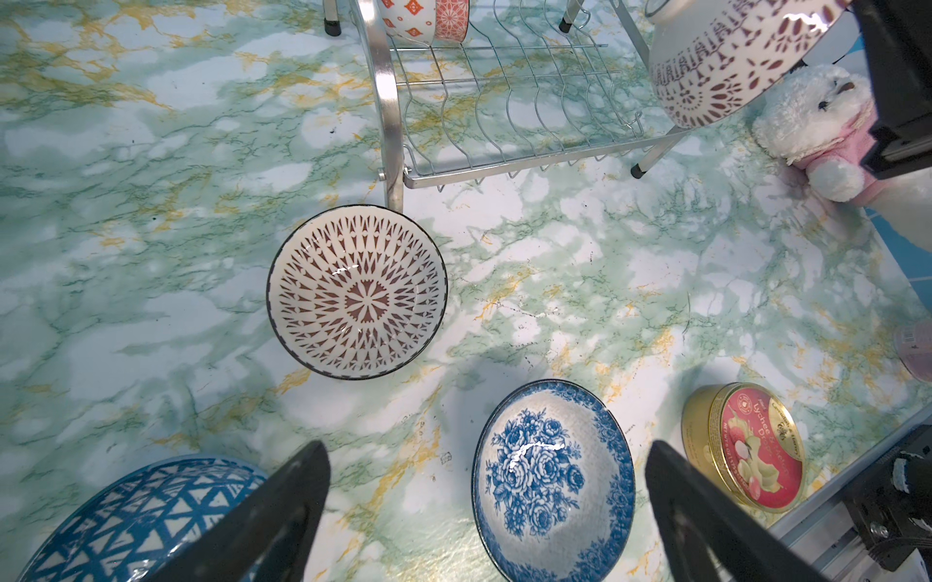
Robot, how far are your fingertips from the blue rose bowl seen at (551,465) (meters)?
0.204 m
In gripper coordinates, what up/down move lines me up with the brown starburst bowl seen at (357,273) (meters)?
Down by 0.032 m
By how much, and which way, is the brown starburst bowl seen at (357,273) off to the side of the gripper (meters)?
Left by 0.100 m
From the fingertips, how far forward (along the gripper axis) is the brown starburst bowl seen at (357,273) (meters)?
0.175 m
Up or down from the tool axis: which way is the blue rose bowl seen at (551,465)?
Down
